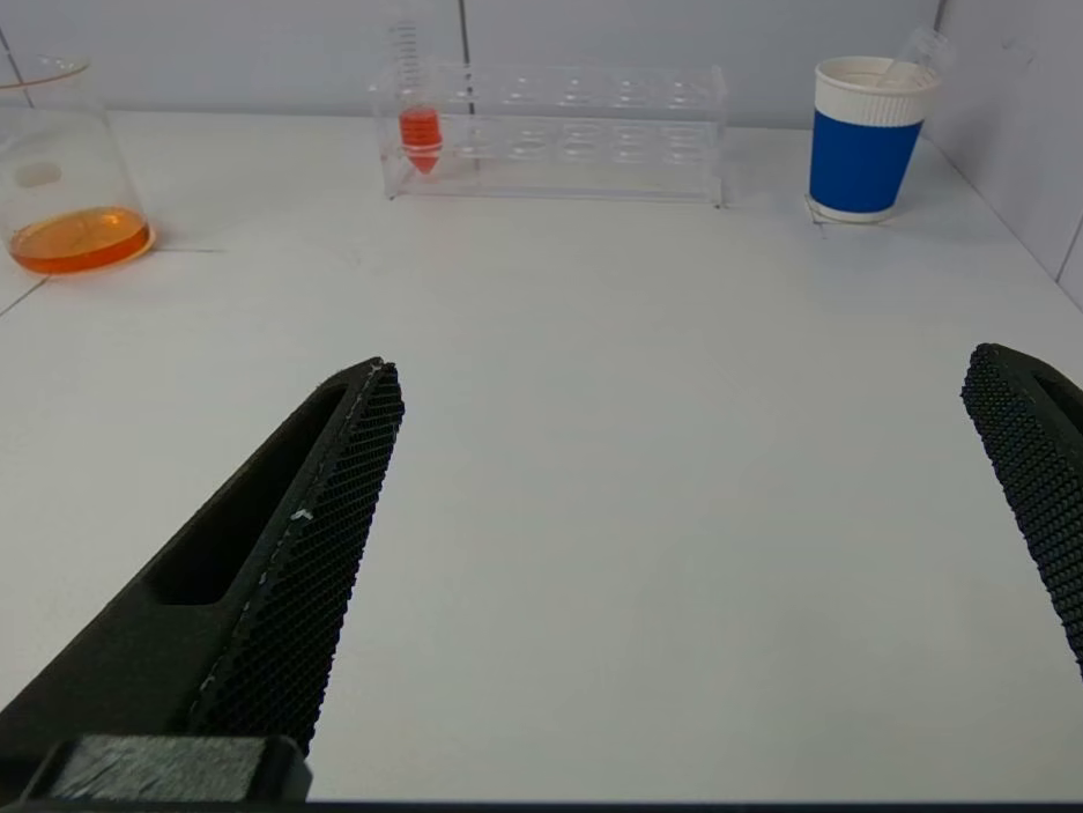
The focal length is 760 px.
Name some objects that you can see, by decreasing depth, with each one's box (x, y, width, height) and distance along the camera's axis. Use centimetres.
- clear test tube rack: [371, 61, 355, 146]; 62.1 cm
- blue paper cup: [809, 57, 130, 166]; 46.6 cm

